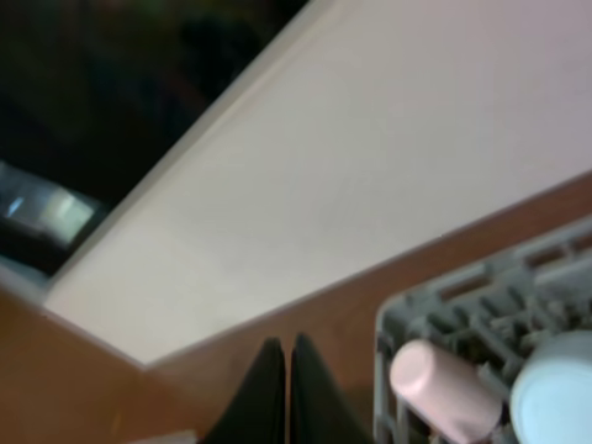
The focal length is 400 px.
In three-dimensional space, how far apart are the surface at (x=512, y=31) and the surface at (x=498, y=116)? about 3.9 inches
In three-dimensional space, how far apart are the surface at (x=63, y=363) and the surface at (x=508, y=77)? about 48.2 inches
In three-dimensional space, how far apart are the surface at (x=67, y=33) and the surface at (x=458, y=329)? about 28.6 inches
